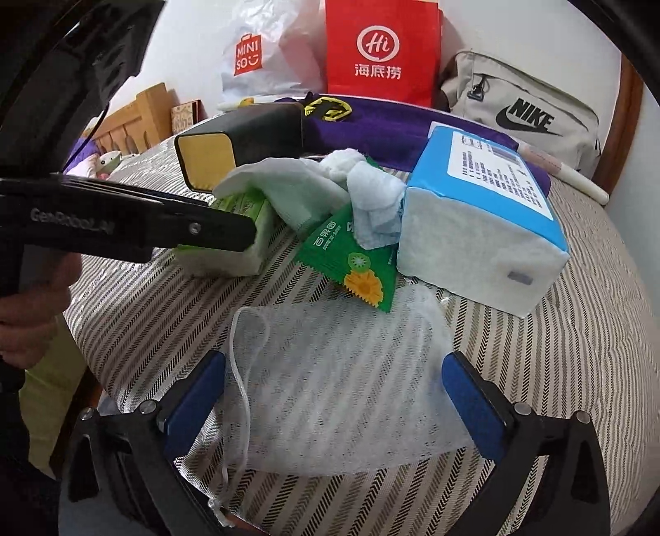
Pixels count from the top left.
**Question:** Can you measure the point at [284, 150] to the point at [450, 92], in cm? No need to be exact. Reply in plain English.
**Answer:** The estimated distance from the point at [450, 92] to the point at [284, 150] is 39 cm.

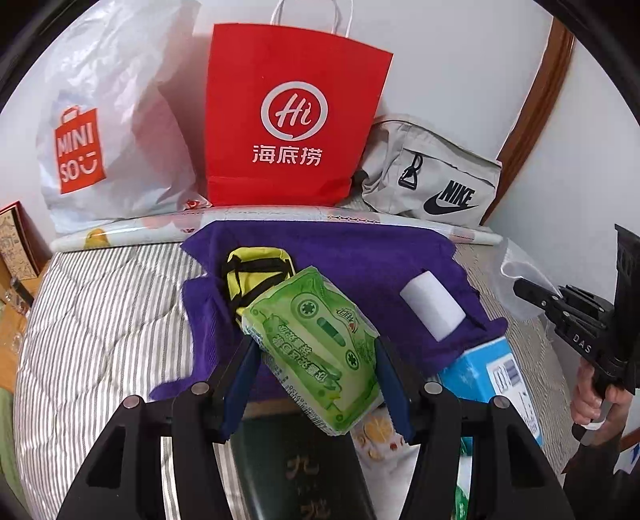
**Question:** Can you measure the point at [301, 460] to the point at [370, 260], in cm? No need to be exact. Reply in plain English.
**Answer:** The estimated distance from the point at [370, 260] to the point at [301, 460] is 26 cm.

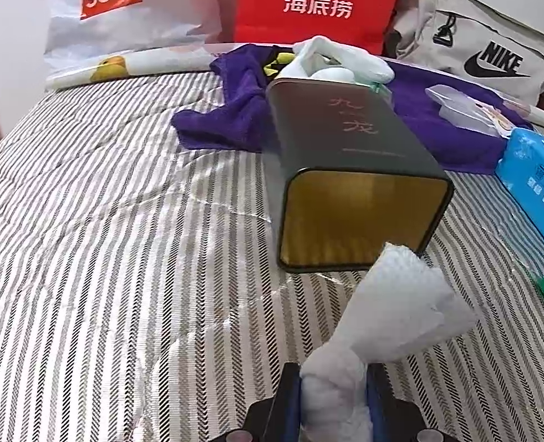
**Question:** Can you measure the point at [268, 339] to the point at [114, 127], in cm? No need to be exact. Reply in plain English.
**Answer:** The estimated distance from the point at [114, 127] to the point at [268, 339] is 26 cm.

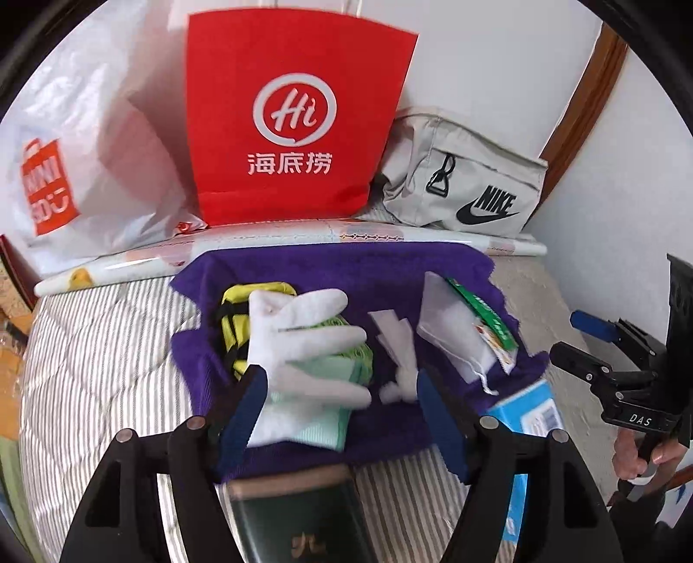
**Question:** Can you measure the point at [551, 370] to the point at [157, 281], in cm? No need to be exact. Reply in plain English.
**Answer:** The estimated distance from the point at [157, 281] to the point at [551, 370] is 54 cm.

